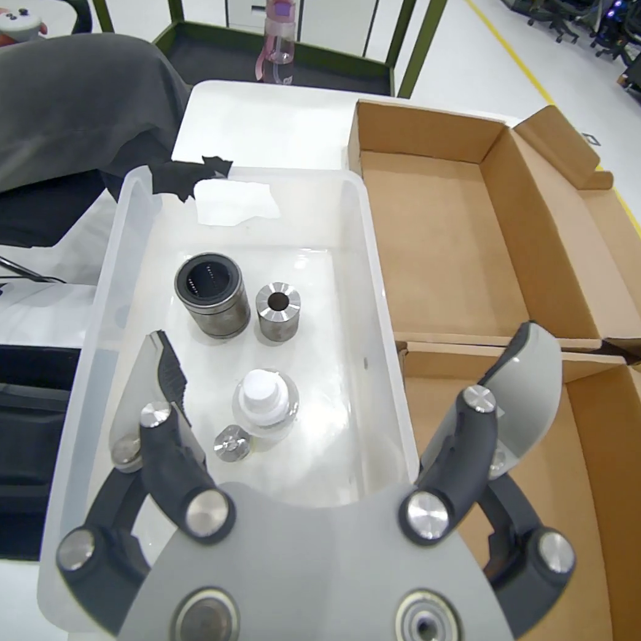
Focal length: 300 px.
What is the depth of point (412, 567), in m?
0.051
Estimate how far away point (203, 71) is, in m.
0.768
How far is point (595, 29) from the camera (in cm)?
293.8
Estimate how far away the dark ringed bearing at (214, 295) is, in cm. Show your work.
Actual size ≈ 4.8 cm
Opposite edges: (189, 313), (242, 277)
Apparent size = sqrt((242 - 189)^2 + (313 - 277)^2) = 64 px
Distance = focal length * actual size / apparent size = 300 * 4.8 / 64 = 22.5 cm
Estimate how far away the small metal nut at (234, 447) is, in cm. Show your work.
Actual size ≈ 2.5 cm
Opposite edges: (221, 433), (244, 457)
Apparent size = sqrt((244 - 221)^2 + (457 - 433)^2) = 33 px
Distance = focal length * actual size / apparent size = 300 * 2.5 / 33 = 22.7 cm
